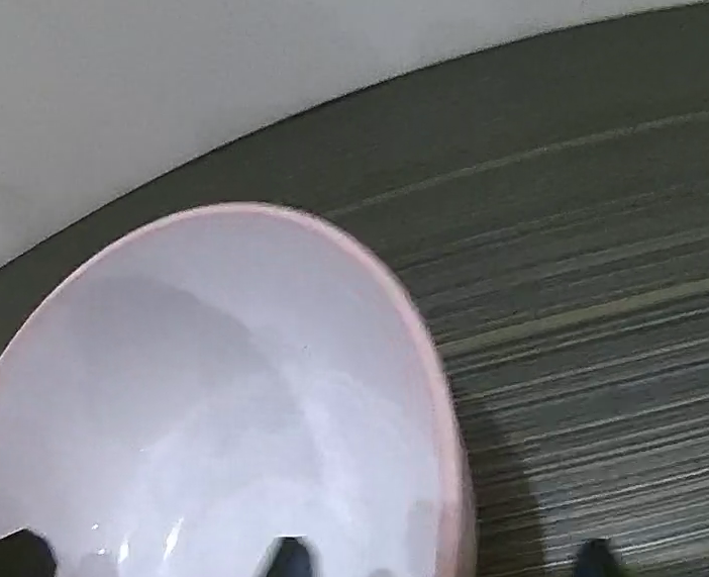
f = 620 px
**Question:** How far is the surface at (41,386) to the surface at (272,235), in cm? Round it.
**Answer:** Around 8 centimetres

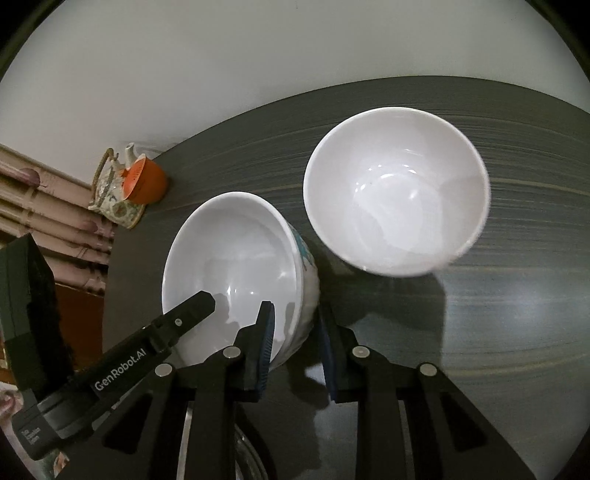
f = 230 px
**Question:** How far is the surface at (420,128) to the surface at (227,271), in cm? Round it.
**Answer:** Around 17 centimetres

